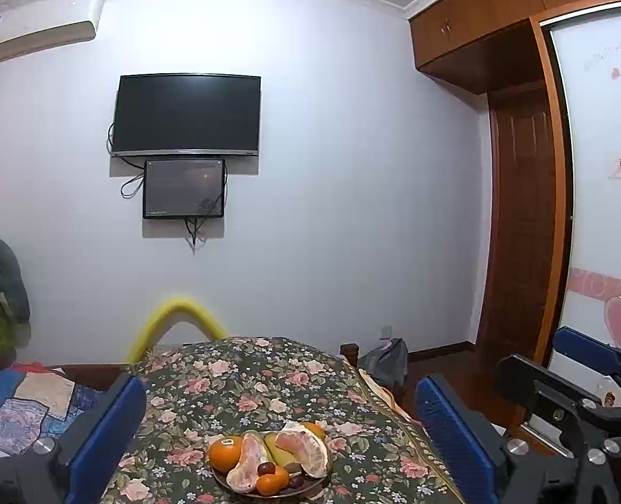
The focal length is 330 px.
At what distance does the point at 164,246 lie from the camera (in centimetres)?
151.2

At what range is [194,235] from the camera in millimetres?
1559

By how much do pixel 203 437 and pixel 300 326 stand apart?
4.319ft

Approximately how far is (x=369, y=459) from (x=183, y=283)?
1.338 metres

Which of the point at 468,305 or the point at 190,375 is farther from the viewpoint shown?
the point at 468,305

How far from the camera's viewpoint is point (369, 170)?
187.1 cm

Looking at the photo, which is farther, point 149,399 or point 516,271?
point 516,271

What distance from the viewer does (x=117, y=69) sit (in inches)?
51.51

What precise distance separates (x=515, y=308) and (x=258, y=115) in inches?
80.04

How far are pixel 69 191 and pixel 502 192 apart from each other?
2708mm

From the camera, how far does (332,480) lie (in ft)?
1.341

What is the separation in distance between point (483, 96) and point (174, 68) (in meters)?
2.196

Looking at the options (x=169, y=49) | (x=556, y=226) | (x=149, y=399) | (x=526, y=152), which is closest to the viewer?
(x=149, y=399)

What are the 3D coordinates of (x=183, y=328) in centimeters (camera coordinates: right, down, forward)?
(-65.3, 39.0, 156.1)

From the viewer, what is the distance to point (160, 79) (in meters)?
1.340

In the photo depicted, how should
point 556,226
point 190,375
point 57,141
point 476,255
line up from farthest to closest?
point 476,255 → point 57,141 → point 556,226 → point 190,375

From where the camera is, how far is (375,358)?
1674 mm

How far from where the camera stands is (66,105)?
122.9 centimetres

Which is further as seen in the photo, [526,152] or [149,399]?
[526,152]

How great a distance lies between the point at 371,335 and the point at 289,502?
1711 millimetres

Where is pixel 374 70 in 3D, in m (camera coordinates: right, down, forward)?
(0.422, -1.156, 1.824)

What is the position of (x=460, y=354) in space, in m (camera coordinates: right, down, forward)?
(1.196, 0.775, 2.291)

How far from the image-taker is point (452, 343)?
232.7cm
